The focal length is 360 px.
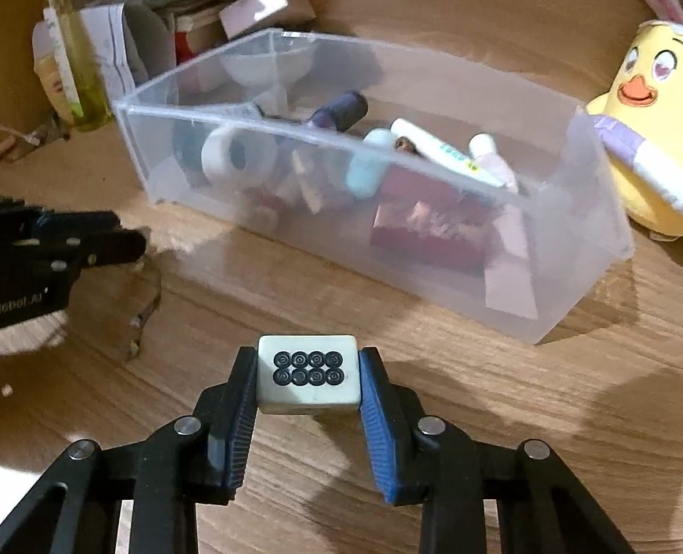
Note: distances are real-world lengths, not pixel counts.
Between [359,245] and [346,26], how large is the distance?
0.289 m

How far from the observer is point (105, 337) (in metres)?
0.149

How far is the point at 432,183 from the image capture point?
11.7 cm

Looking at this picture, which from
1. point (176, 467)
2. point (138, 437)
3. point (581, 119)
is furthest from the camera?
point (581, 119)

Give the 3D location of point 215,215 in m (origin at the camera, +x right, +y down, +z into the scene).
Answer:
(-0.075, -0.037, 0.201)

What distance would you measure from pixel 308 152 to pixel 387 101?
15.9cm

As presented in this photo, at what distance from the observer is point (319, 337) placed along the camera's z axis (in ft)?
0.387

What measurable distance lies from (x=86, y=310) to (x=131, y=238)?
1.91 inches

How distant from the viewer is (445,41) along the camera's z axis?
0.289 meters

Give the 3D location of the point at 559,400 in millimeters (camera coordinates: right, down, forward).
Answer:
(103, 57, 136)

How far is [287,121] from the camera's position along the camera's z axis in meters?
0.284

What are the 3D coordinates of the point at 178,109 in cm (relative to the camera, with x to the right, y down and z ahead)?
(-7.6, -8.0, 14.4)

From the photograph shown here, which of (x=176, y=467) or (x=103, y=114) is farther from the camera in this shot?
(x=103, y=114)

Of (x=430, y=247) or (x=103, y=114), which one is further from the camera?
(x=103, y=114)

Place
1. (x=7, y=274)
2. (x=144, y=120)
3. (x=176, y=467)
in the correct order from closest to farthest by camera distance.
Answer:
(x=176, y=467)
(x=7, y=274)
(x=144, y=120)

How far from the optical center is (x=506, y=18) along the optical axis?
0.803ft

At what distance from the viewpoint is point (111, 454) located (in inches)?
2.56

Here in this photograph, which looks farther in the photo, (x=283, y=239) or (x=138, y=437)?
(x=283, y=239)

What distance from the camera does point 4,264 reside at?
3.46 inches

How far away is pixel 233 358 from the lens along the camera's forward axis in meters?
0.148

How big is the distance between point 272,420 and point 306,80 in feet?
0.855

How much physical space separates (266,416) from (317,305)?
58 millimetres

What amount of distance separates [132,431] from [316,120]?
0.716 feet
